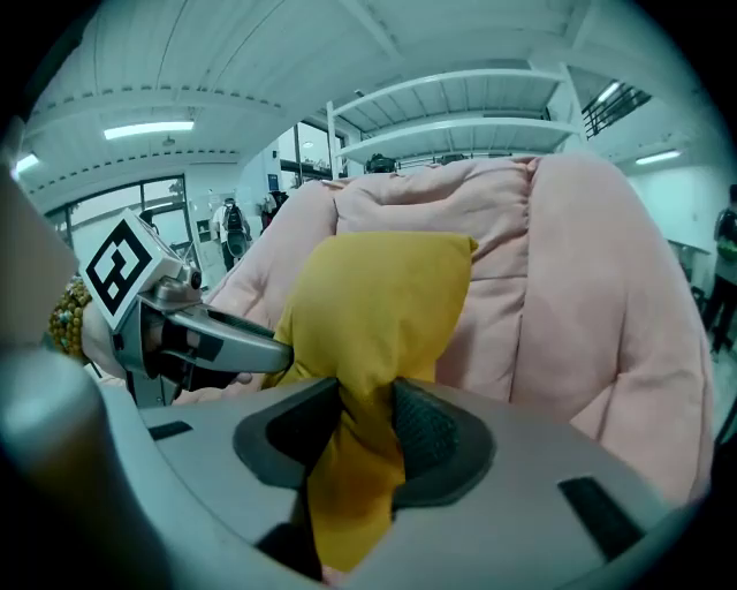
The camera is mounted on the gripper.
**Question:** Find the distance between the point at column 373, row 415 and the camera.
**Answer:** Roughly 0.103 meters.

**Question:** Compute the depth of the point at column 431, row 183 in camera coordinates.
**Answer:** Close to 0.242 meters.

**Question:** The point at column 303, row 154 is it farther from camera than the point at column 366, row 264?
**Answer:** Yes

**Question:** Which one is more in the foreground, the point at column 291, row 274 or the point at column 272, row 168?
**Answer:** The point at column 291, row 274 is closest.

**Question:** Less than 2 meters from the camera: is that where the point at column 274, row 159 is?
**Answer:** No

**Question:** Q: distance between the point at column 274, row 159 and the point at column 366, row 264?
**Answer:** I'd say 5.395 meters.

**Question:** how far between the point at column 303, row 154 and the point at column 373, row 415
**Answer:** Looks like 6.106 meters.

